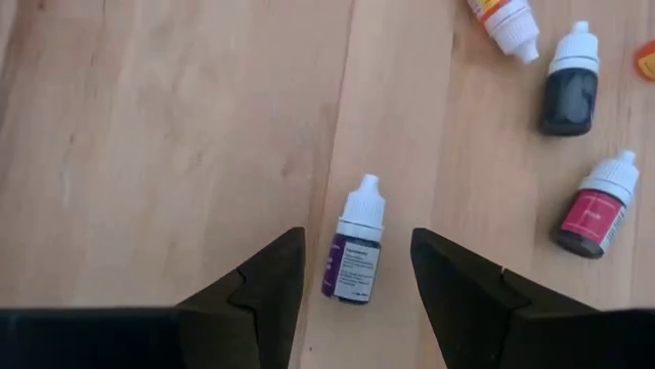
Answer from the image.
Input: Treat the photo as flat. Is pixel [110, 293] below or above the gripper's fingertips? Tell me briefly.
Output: In the photo, pixel [110, 293] is below the gripper's fingertips.
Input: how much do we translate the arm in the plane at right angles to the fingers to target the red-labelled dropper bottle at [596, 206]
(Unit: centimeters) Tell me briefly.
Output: 10.0 cm to the right and 0.2 cm up.
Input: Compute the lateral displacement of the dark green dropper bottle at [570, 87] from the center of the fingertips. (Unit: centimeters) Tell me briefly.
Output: 9.2 cm to the right.
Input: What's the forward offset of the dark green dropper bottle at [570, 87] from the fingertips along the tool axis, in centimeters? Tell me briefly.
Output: 4.9 cm along the approach axis.
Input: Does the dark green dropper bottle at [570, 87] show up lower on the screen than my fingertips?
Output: No.
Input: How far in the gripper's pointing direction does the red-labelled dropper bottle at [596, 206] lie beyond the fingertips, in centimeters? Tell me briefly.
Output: Roughly 2.9 cm.
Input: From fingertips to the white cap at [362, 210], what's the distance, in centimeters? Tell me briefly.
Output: The gap is 2.6 cm.
